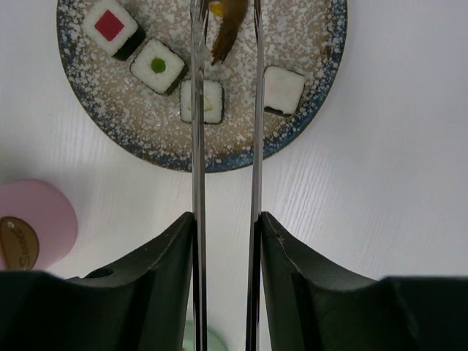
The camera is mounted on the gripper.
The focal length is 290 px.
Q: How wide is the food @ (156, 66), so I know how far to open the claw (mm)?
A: approximately 44 mm
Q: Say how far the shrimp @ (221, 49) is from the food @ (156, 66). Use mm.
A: approximately 66 mm
